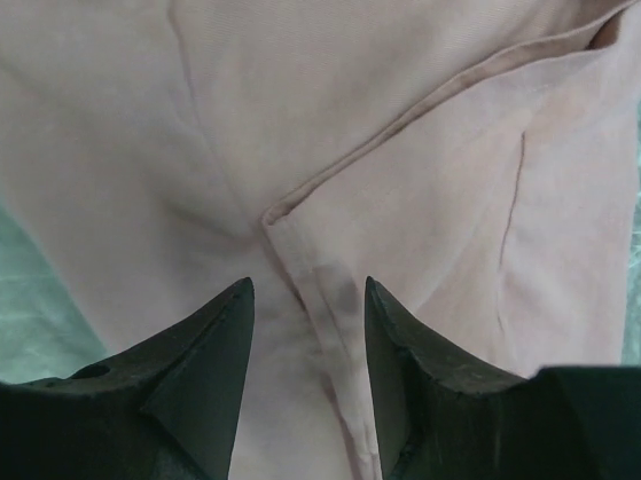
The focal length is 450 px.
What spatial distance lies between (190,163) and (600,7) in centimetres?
15.0

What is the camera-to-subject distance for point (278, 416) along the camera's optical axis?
20.2cm

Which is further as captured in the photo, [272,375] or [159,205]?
[272,375]

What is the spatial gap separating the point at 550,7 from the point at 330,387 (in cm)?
17.7

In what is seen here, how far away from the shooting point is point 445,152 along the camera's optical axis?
0.562 feet

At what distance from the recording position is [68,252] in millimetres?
131

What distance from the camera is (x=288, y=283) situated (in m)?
0.174

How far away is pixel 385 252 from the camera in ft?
0.590

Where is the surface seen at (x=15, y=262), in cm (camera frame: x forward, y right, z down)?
(14.5, -9.9, 0.7)

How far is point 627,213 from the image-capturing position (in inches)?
9.19

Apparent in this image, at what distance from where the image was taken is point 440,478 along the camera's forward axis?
0.201 ft

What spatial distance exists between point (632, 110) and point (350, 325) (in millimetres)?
164

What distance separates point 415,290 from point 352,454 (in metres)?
0.102

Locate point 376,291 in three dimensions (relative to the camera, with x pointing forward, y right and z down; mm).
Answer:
(128, 16, 15)

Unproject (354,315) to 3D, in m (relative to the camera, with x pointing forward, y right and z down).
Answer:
(0.184, 0.014, 0.031)

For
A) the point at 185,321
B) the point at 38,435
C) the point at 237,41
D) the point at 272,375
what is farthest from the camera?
the point at 272,375

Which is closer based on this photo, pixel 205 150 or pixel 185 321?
pixel 185 321

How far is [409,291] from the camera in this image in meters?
0.190

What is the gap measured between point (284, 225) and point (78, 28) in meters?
0.082

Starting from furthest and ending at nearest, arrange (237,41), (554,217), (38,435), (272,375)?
(554,217), (272,375), (237,41), (38,435)

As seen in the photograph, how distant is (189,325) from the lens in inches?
4.02

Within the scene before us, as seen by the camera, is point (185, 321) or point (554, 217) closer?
point (185, 321)

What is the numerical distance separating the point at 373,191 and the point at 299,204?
0.096ft
